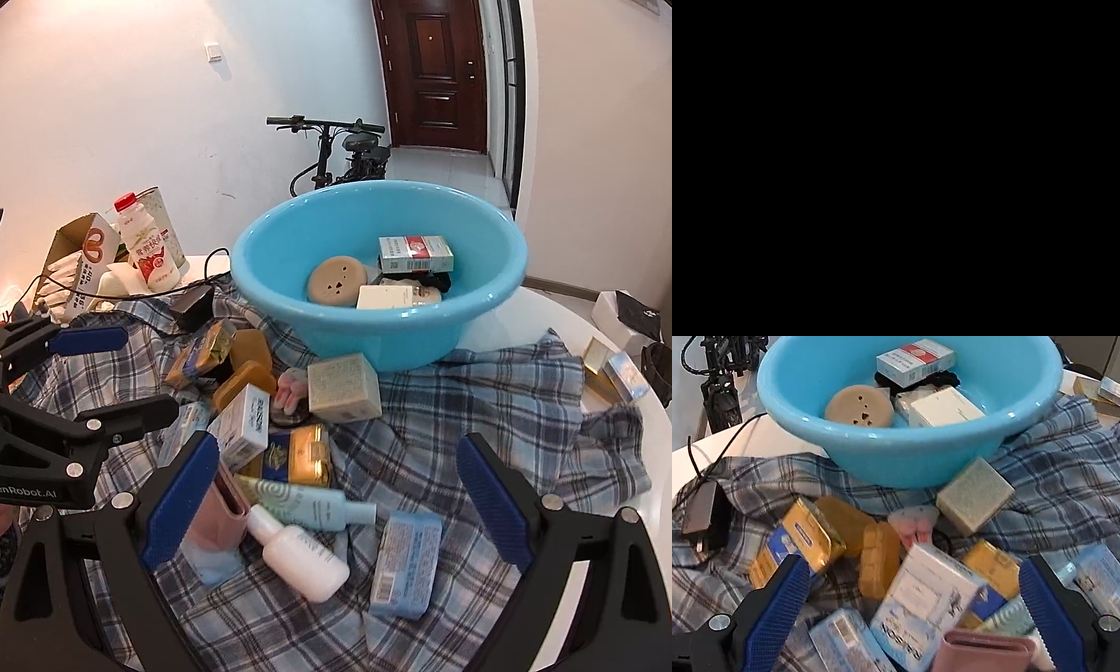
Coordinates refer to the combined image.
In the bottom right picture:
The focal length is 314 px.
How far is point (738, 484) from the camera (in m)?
0.288
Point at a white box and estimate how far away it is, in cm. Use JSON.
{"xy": [946, 410], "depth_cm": 30.2}
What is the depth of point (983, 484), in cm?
25.0
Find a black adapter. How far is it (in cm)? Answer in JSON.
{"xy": [704, 512], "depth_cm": 26.4}
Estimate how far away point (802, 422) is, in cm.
21.0
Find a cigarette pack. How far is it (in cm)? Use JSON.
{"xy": [915, 362], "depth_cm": 35.8}
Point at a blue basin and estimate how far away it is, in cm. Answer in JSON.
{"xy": [813, 370], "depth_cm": 34.3}
